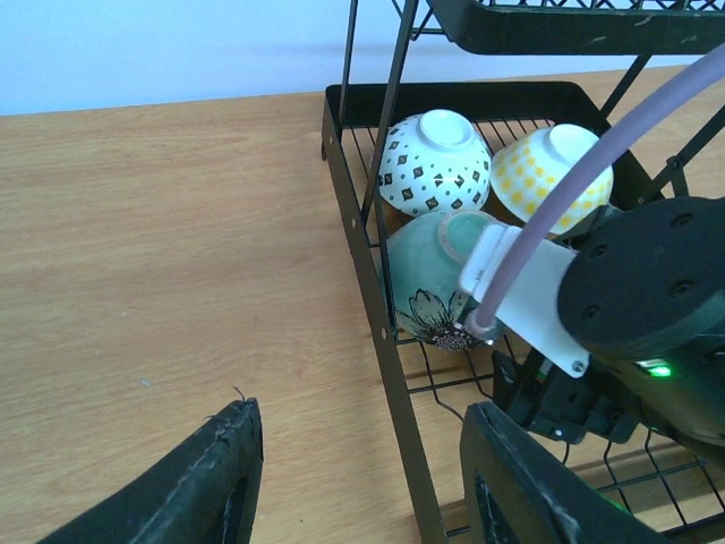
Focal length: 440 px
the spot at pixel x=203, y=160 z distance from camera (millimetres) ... 436
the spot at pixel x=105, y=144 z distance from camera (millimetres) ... 431
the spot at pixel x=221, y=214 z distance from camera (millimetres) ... 404
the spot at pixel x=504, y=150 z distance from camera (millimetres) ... 440
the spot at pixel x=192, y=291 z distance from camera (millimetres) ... 358
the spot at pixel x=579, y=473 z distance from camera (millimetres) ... 319
